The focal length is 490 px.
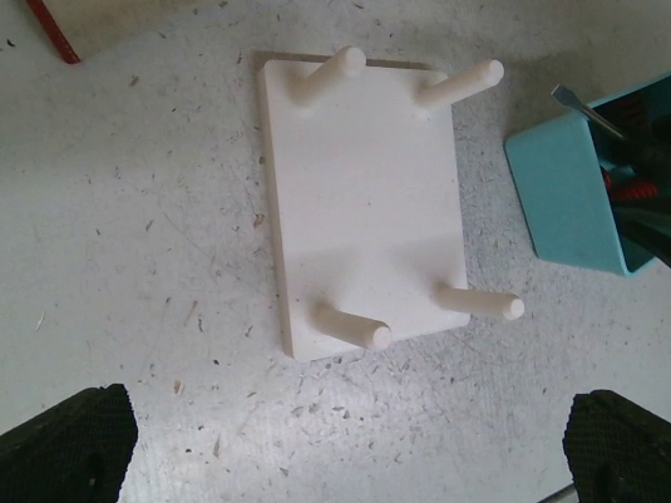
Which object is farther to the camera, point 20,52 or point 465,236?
point 465,236

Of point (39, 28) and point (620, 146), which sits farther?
point (620, 146)

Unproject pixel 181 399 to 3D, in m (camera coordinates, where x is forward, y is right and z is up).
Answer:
(0.247, -0.077, -0.074)

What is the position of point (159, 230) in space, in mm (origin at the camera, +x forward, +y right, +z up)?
(243, -86, 11)

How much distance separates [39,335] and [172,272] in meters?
0.06

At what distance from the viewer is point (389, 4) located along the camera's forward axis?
301 millimetres

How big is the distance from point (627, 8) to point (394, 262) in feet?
1.07

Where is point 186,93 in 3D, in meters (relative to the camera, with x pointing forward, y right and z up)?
(0.248, -0.075, 0.080)

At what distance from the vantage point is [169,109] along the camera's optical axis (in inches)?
9.65

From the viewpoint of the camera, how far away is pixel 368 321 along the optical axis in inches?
8.62

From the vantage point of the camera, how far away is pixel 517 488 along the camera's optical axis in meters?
0.35

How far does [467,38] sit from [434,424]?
259 mm

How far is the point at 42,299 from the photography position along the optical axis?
0.22 meters

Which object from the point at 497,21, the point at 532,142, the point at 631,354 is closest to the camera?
the point at 532,142

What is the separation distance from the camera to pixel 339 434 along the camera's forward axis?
0.28m

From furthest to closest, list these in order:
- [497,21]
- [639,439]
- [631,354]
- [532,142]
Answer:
1. [631,354]
2. [497,21]
3. [532,142]
4. [639,439]

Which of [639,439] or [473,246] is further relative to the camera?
[473,246]

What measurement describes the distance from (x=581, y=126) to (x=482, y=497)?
25.1 cm

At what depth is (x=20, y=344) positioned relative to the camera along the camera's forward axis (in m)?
0.22

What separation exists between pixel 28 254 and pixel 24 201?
0.92 inches

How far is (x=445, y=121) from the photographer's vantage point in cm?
30.1

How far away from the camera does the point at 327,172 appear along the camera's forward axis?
0.875 feet

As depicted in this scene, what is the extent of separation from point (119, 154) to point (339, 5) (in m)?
0.15
